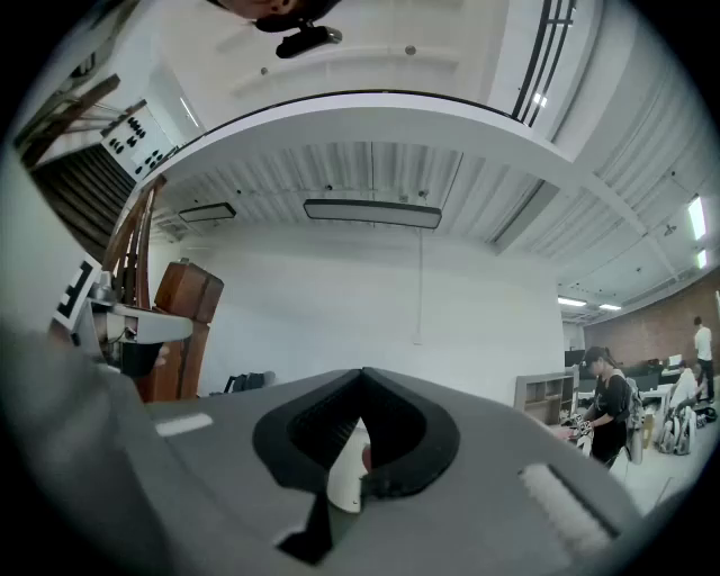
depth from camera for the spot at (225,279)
About 182 cm.
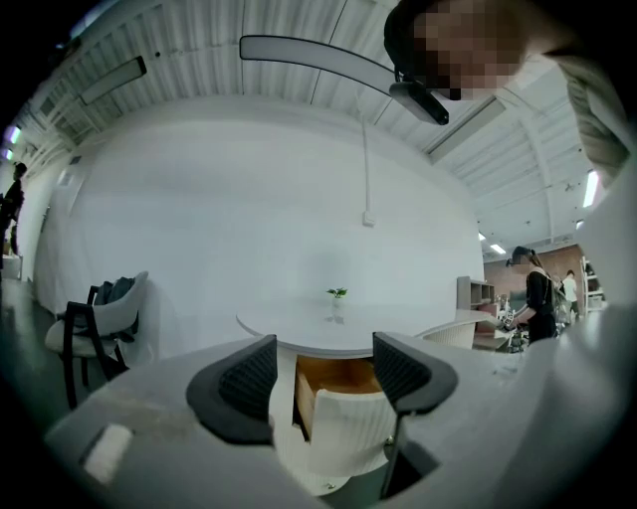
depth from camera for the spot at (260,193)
About 82 cm.
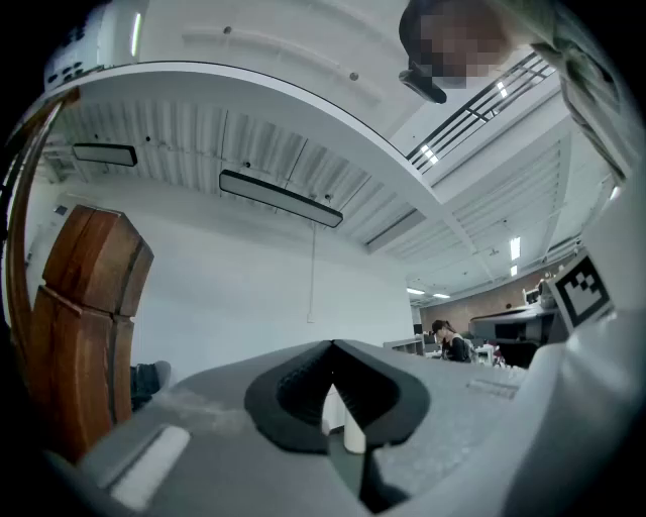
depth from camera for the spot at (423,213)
About 148 cm.
